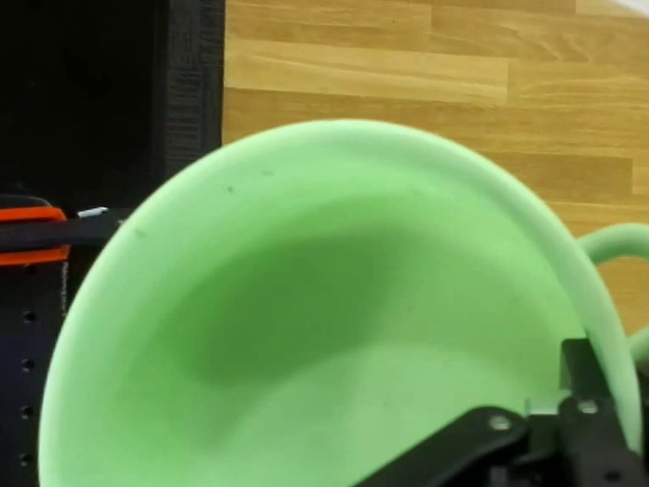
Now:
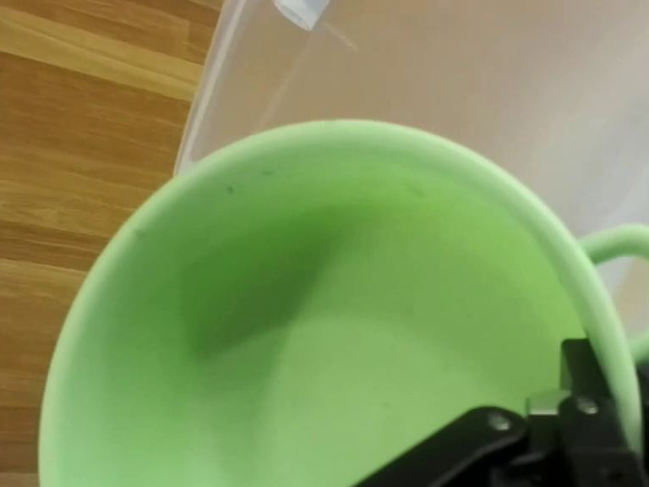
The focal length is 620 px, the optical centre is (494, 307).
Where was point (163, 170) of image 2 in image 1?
hidden
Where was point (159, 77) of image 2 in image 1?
[404, 80]
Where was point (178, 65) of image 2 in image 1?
[424, 61]
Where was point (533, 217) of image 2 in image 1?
moved
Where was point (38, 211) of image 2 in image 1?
hidden
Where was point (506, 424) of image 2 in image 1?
on the gripper
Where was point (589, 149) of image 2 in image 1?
out of view
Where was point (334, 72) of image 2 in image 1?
out of view
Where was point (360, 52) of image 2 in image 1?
out of view
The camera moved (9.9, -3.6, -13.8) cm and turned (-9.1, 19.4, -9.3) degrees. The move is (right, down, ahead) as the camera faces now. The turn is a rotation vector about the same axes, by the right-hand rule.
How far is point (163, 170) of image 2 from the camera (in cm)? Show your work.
Same point in image 1: hidden, so can't triangulate
Depth ~ 44.8 cm
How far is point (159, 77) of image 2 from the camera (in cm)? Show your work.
Same point in image 1: (404, 80)
Lens distortion: small
Without the rotation = (404, 80) rotated by (9.1, -19.4, 9.3) degrees = (209, -107)
Shift in y = -107 - 77 = -184 px
Pixels from centre = -107 - 307 = -414 px
Depth = (focal length * move down - pixels from centre * move ahead) / shift = (620 * (-3.6) - (-414) * (-13.8)) / (-184) = (-2232 - 5713.2) / (-184) = -7945.2 / (-184) = 43.2 cm
